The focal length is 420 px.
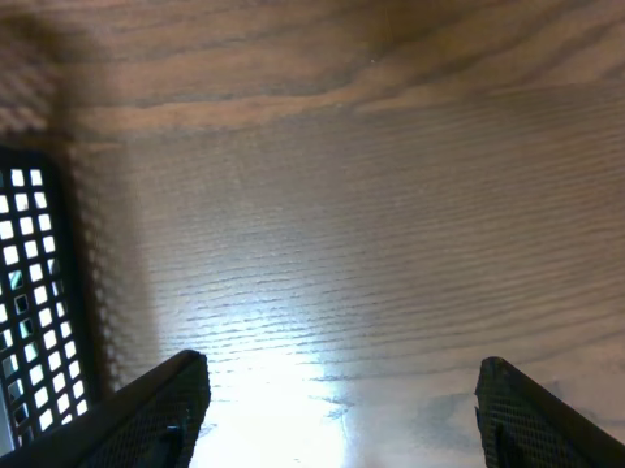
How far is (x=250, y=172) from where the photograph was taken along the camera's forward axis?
0.824 ft

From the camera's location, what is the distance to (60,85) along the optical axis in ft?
0.828

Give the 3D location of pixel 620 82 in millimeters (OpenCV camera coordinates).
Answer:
(175, -86, 227)

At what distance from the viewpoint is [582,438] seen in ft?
0.202

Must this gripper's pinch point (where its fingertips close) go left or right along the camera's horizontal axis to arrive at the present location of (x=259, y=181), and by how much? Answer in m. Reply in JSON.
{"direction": "left", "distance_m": 0.037}

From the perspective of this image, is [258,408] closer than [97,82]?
No

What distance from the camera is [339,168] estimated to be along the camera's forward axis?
0.247 metres

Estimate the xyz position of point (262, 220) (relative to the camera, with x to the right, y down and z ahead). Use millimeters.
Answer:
(-29, -8, 255)

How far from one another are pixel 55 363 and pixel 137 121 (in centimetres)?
14.0

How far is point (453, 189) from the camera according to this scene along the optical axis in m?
0.243

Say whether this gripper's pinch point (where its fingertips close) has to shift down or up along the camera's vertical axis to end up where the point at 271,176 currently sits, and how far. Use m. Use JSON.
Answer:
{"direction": "up", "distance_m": 0.068}

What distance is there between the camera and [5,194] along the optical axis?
21.1cm

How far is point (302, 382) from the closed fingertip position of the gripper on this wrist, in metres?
0.183

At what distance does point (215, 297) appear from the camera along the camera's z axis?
26.4 cm

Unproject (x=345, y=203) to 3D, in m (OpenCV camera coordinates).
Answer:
(0.020, -0.018, 0.249)

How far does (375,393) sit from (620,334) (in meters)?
0.156

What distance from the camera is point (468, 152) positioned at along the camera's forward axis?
239 millimetres

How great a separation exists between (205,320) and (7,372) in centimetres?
10.0

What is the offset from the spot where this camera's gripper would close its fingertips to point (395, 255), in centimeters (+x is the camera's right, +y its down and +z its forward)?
(4.4, -2.2, 15.7)

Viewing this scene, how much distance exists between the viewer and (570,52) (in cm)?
22.7

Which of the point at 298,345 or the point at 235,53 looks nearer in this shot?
the point at 235,53

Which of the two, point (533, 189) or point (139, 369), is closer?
point (533, 189)

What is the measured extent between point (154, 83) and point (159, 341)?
156 mm

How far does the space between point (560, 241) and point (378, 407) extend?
152 millimetres

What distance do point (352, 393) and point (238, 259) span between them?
0.362 ft
